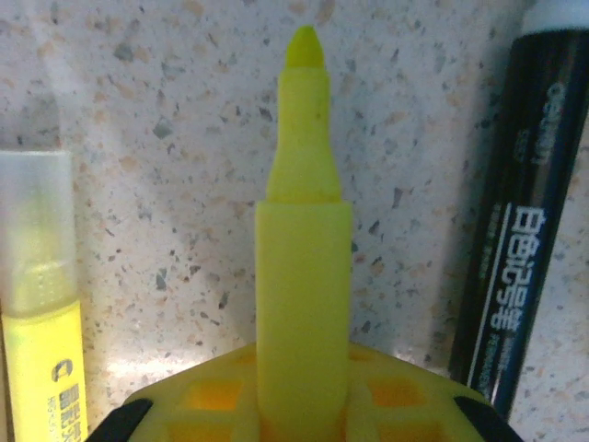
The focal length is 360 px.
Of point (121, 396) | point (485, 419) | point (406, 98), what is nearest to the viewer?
point (485, 419)

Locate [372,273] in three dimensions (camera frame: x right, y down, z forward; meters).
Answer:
(0.019, 0.012, 0.088)

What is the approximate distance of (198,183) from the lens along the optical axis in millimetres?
83

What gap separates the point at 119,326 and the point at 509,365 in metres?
0.09

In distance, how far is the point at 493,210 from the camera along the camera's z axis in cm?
7.6

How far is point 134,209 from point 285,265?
49 mm

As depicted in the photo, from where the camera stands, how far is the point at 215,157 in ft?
0.27

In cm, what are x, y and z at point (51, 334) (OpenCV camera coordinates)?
(-5.5, 2.5, 8.0)

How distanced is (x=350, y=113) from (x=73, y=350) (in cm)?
8.5

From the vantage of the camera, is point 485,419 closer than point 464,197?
Yes

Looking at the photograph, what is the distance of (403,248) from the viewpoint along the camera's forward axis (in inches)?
3.41

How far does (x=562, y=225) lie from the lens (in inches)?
3.34

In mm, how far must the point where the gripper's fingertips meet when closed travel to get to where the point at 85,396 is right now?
58

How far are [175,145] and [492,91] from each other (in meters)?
0.07

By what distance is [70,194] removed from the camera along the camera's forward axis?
0.08m

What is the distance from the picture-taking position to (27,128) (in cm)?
8.0

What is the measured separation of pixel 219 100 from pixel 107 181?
1.28 inches

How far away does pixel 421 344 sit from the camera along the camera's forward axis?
0.09 metres

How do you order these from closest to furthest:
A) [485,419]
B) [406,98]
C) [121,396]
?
[485,419] < [406,98] < [121,396]

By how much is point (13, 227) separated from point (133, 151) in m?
0.03

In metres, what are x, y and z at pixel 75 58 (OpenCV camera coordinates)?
(-0.047, -0.036, 0.076)

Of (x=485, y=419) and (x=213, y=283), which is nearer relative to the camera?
(x=485, y=419)

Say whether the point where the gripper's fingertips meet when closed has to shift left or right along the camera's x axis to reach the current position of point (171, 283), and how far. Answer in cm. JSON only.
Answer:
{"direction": "left", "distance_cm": 3.2}

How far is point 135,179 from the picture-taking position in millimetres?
83

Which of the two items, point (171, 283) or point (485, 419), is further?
point (171, 283)

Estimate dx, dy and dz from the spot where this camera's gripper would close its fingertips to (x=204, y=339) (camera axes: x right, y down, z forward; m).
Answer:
(-0.025, -0.005, 0.001)
